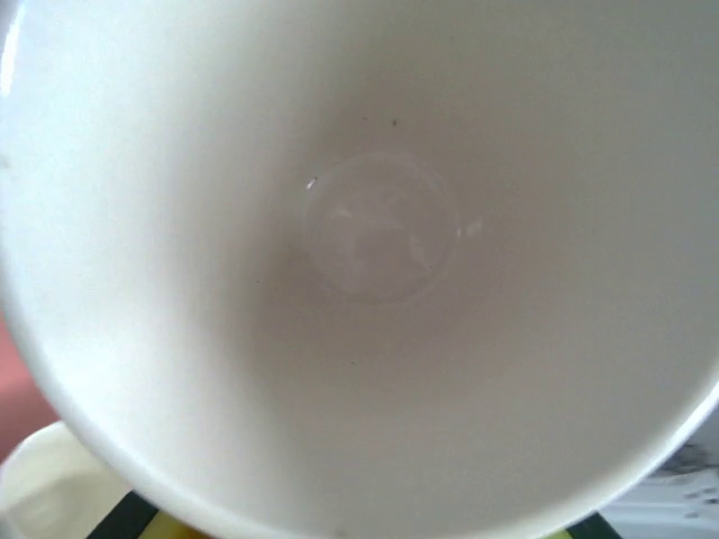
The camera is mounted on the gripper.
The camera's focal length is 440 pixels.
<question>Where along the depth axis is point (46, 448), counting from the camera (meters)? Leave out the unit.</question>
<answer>0.300</answer>
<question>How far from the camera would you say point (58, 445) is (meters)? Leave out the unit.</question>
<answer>0.306</answer>
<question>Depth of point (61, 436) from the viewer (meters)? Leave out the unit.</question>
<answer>0.305</answer>
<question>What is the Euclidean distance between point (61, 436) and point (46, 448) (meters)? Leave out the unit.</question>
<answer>0.011</answer>
